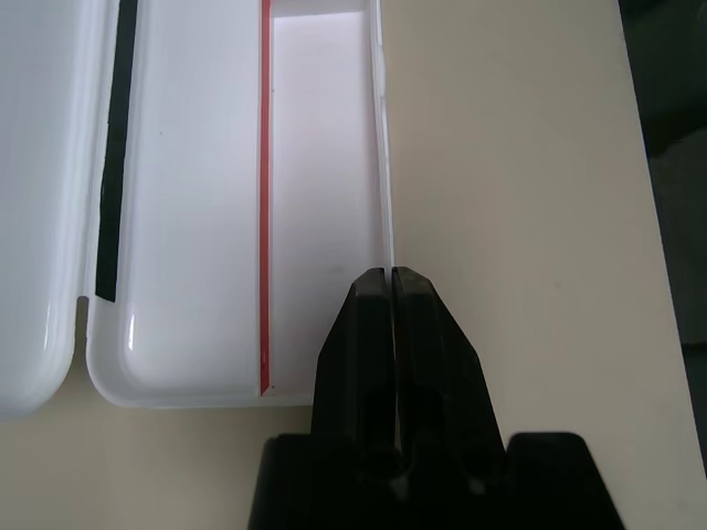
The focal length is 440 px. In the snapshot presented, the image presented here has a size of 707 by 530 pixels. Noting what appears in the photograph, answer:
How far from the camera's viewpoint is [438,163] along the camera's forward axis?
139 mm

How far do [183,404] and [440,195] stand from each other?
97mm

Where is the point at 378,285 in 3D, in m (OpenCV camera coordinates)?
(0.006, 0.005, 0.107)

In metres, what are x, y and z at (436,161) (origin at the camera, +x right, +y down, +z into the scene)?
(0.027, -0.033, 0.139)

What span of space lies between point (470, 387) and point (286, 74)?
0.402ft

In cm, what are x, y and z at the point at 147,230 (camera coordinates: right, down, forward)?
(-6.4, -1.1, 13.5)

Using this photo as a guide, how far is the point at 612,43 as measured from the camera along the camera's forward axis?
0.138 meters

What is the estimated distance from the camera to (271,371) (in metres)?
0.126

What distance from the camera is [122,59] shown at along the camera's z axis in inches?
5.79

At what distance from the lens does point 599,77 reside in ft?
0.450

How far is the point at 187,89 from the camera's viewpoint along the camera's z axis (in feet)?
0.488

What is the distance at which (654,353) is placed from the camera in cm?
11.9

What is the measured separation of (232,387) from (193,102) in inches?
3.74

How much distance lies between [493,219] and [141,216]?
0.109m

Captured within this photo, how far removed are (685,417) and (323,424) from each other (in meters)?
0.104

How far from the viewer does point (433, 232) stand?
5.29 inches

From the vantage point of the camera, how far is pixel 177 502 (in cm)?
12.8
